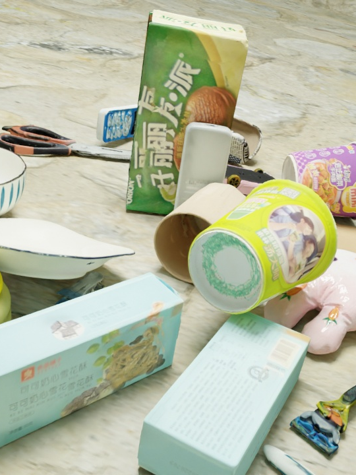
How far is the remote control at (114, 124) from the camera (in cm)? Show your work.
Edge pixels: (97, 124), (134, 124)
Actual size across the view: about 5.8 cm
Size in the image = 134 - 97 = 37 px
Focal length: about 600 px
Distance from the camera = focal length * actual size / size in the image = 600 * 5.8 / 37 = 94.1 cm
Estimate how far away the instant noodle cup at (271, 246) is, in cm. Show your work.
Edge pixels: (204, 299), (324, 202)
Actual size across the view: about 14.5 cm
Size in the image = sqrt((324 - 204)^2 + (299 - 202)^2) = 154 px
Distance from the camera = focal length * actual size / size in the image = 600 * 14.5 / 154 = 56.5 cm
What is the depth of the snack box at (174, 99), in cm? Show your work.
Edge pixels: (191, 16), (165, 214)
Actual size across the view: about 24.3 cm
Size in the image = sqrt((191 - 165)^2 + (214 - 16)^2) = 200 px
Distance from the camera = focal length * actual size / size in the image = 600 * 24.3 / 200 = 72.9 cm
